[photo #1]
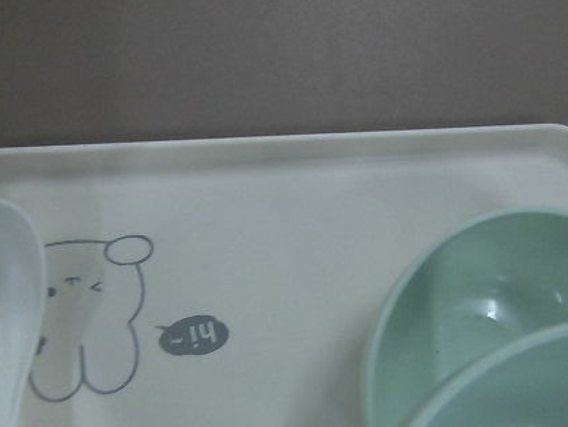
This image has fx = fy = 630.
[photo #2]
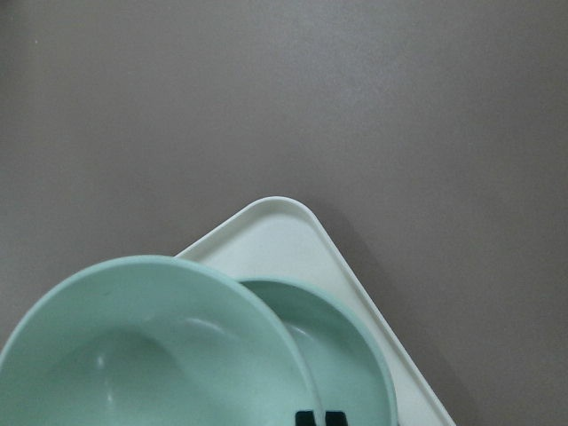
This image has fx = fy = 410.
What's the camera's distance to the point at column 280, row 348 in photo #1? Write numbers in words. twenty-seven centimetres
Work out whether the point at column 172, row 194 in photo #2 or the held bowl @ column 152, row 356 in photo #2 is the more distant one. the point at column 172, row 194 in photo #2
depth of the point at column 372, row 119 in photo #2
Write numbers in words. twenty-eight centimetres
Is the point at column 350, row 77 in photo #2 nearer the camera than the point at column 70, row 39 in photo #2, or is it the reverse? the point at column 350, row 77 in photo #2
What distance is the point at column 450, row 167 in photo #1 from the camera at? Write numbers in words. thirty centimetres
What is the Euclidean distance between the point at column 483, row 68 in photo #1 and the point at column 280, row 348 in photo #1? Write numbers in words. seventeen centimetres
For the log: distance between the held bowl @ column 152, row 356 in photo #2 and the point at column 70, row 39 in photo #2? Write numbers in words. twenty-nine centimetres
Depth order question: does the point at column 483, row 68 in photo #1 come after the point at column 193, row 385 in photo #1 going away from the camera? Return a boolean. true
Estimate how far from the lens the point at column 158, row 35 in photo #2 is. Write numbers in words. thirty-three centimetres
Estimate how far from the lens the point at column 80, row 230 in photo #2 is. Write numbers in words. thirty-two centimetres
